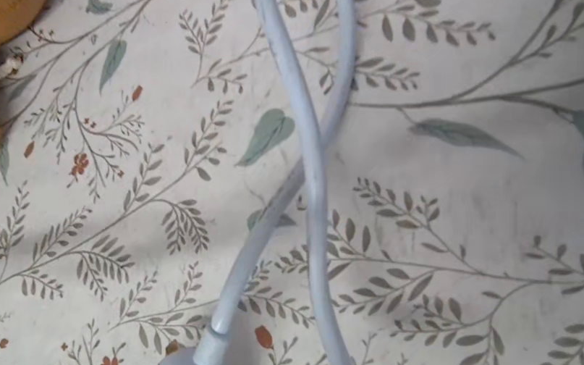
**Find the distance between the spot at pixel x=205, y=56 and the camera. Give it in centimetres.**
around 26.8 cm

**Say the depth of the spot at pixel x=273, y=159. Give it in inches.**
around 9.2 in

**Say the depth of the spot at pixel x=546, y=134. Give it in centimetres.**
around 19.8 cm

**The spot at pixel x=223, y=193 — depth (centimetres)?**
around 23.6 cm

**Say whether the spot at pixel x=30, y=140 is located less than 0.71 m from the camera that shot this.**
yes

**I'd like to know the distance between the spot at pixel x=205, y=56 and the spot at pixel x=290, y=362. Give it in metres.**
around 0.156 m

